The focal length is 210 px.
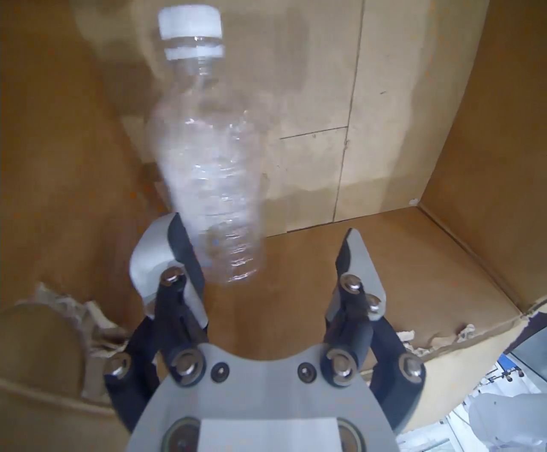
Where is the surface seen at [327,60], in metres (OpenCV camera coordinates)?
(0.043, -0.119, 0.140)

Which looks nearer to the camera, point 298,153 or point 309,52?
point 309,52

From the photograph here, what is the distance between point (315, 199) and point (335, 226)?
4.7cm

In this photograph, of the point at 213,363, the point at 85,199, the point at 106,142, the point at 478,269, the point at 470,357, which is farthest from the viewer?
the point at 478,269

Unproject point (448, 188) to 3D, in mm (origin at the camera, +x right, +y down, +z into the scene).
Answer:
(194, -42, 209)

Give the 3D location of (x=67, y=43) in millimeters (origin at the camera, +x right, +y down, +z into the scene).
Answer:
(-105, -97, 93)

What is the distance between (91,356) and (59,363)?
0.016 m

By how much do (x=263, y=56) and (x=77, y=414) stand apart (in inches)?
8.22

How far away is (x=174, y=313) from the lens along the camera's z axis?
0.249 feet

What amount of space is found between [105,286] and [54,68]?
4.22 inches

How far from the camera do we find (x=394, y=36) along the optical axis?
13.4cm

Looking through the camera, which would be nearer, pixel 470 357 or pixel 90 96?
pixel 90 96

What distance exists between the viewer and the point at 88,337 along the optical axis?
0.264 ft

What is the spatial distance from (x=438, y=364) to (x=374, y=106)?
0.695 ft

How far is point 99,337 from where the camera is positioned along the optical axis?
85 mm

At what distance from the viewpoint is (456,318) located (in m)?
0.155

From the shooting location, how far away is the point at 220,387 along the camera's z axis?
5.5 centimetres

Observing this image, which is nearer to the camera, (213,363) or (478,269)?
(213,363)

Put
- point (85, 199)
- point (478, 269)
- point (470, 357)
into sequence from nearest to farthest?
1. point (85, 199)
2. point (470, 357)
3. point (478, 269)

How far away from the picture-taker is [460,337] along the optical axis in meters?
0.146

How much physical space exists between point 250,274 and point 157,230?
0.119 meters

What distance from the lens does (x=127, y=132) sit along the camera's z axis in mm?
147

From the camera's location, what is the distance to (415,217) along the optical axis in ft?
0.786
